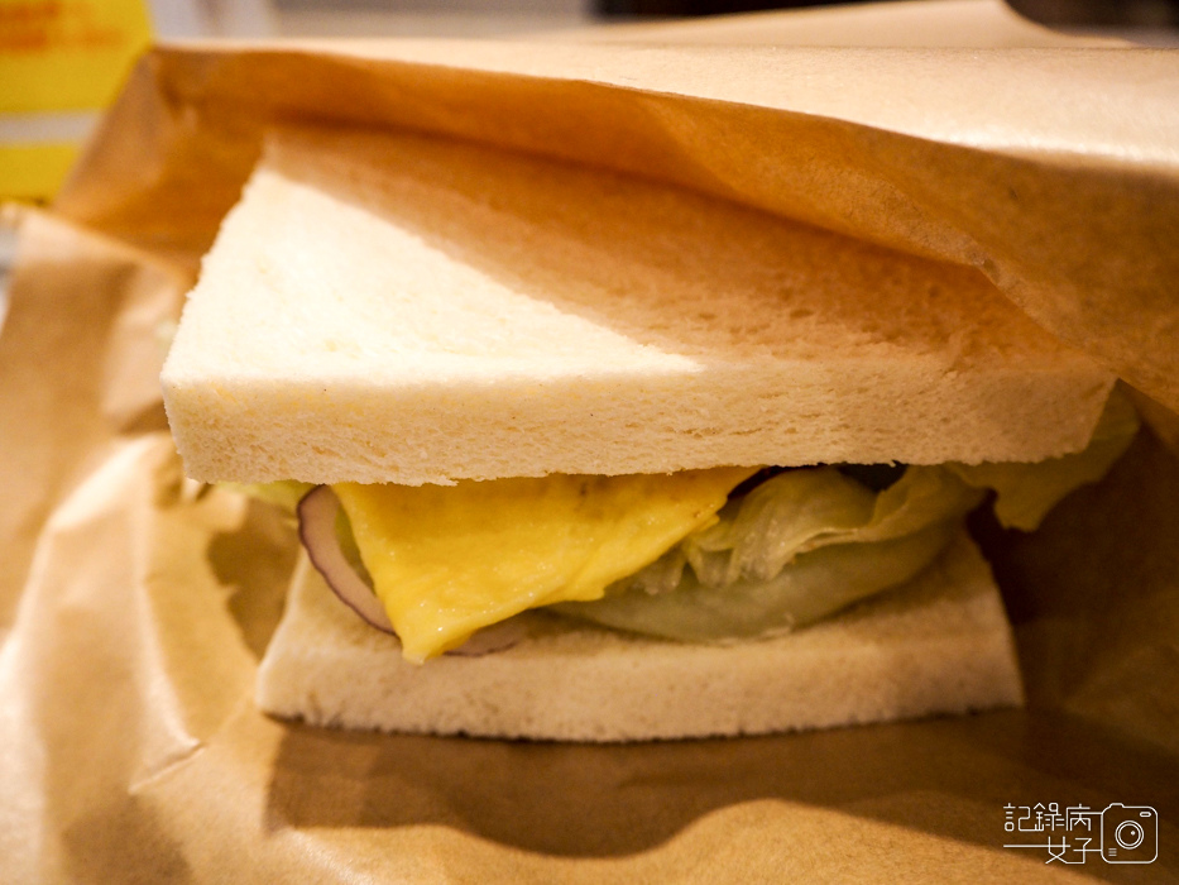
Estimate the camera's range to the green lettuce leaf at (787, 558). Measure in inches. Round it. Digits only. 6
Determine the distance from the green lettuce leaf at (787, 558) to the bottom bread slice at (655, 678). Measure in inches. Round it. Digits only. 1
camera to the white bread slice at (580, 335) distance pls
Measure in inches. Round it. Digits only. 5
If you stretched a string from the white bread slice at (580, 335) straight to the spot at (976, 296), how long would it be, in inches? Round it. Digits only. 2
Say the depth of the bottom bread slice at (655, 678). Measure in inches. Round it. Digits only. 6
Check which of the spot at (1058, 132) and the spot at (593, 224) is farther from the camera. spot at (593, 224)
Looking at this photo, what's the depth of the spot at (351, 644), in inches? Round it. Digits only. 6
Let me know the depth of the spot at (976, 296). Measure in inches. Round it. Digits only. 6
